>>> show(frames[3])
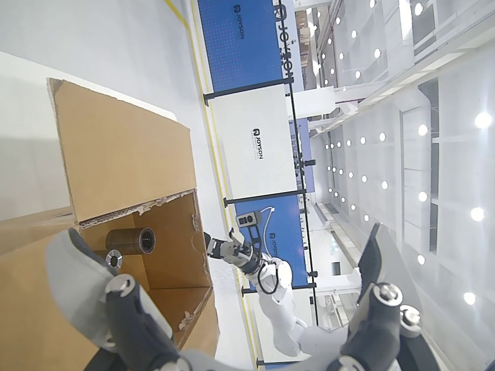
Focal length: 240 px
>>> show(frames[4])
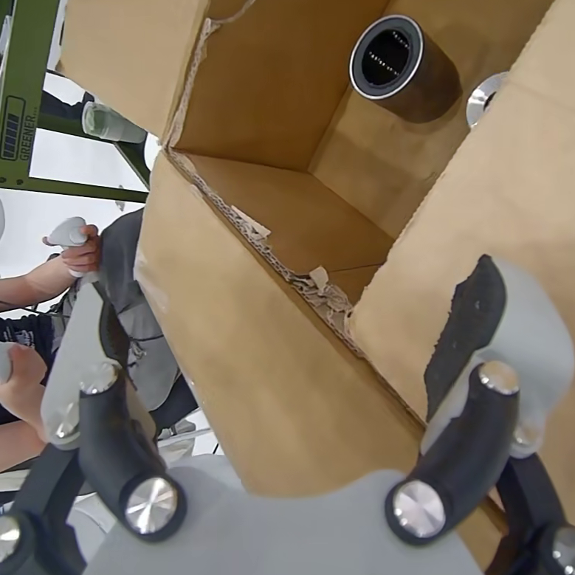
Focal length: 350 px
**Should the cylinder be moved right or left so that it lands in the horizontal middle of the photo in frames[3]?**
Right.

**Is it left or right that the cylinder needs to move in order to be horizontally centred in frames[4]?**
Left.

